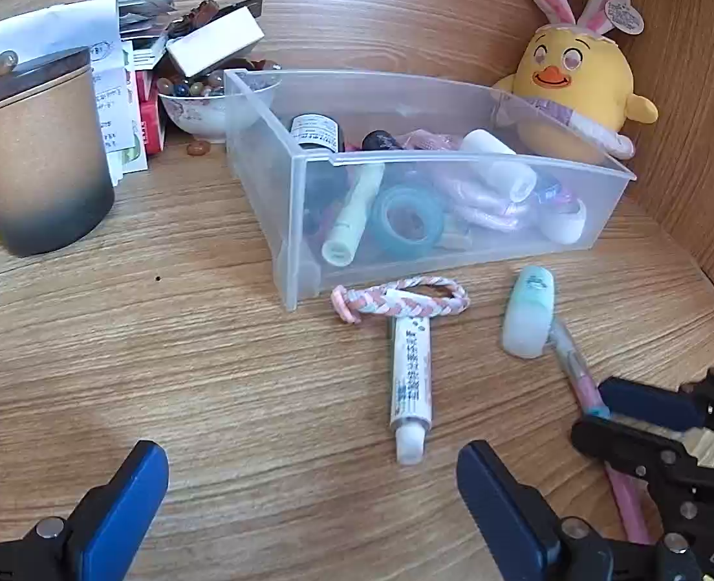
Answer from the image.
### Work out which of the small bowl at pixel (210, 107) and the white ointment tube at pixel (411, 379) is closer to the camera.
the white ointment tube

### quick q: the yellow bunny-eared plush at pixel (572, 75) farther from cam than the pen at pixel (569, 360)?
yep

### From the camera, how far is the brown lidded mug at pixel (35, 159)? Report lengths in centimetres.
15.3 cm

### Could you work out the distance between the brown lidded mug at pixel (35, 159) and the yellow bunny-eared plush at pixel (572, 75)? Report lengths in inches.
18.4 in

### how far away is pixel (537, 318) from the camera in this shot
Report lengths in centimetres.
18.8 cm

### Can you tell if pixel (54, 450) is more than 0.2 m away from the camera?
nope

